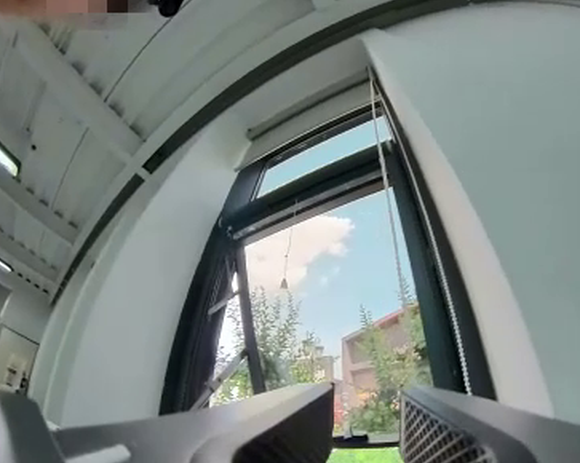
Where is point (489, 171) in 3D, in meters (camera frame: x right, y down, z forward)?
(0.134, -0.049, 0.130)

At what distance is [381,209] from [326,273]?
0.266 meters

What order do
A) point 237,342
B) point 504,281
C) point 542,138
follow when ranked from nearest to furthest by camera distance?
point 504,281, point 542,138, point 237,342

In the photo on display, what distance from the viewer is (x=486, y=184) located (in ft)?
0.414

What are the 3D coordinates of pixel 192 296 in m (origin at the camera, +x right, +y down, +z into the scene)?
(-0.319, 0.196, 0.777)

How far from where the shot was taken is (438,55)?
333mm

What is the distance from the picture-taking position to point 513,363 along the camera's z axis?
9.3 cm

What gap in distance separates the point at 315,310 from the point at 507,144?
2.184ft

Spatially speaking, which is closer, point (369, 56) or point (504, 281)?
point (504, 281)

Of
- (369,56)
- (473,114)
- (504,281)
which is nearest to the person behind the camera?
(504,281)

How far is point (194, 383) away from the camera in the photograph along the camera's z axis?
2.056 ft

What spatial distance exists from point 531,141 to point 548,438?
198mm

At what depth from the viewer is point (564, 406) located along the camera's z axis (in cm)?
3.7

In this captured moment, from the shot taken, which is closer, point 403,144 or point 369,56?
point 403,144

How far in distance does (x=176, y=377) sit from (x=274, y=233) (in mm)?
571

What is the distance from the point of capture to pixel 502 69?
207mm

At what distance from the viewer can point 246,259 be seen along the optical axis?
0.984m

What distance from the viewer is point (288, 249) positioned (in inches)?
34.55

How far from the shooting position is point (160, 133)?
157.7cm

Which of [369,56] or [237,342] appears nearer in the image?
[237,342]

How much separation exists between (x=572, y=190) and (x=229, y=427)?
21.1 centimetres

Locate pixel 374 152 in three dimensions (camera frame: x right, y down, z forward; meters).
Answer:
(0.234, -0.238, 0.672)

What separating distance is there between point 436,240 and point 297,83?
1.156 meters
